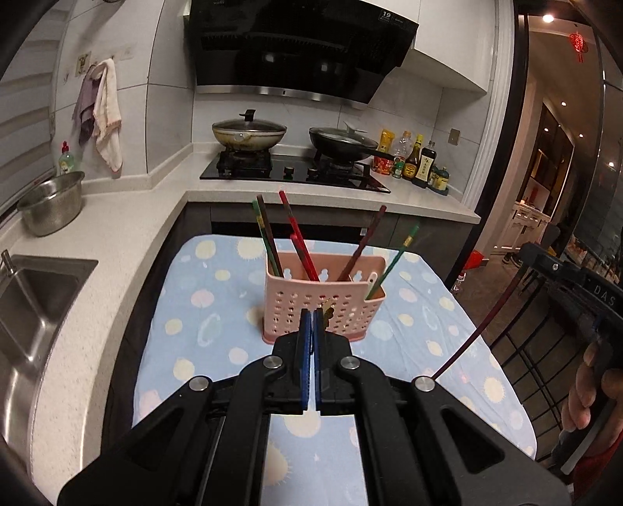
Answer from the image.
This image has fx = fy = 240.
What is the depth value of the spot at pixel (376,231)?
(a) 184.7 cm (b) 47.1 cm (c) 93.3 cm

(c)

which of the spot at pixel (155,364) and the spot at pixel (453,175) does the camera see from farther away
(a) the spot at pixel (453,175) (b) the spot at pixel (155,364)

(a)

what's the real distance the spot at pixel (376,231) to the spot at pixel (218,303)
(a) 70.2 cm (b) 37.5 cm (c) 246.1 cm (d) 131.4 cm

(a)

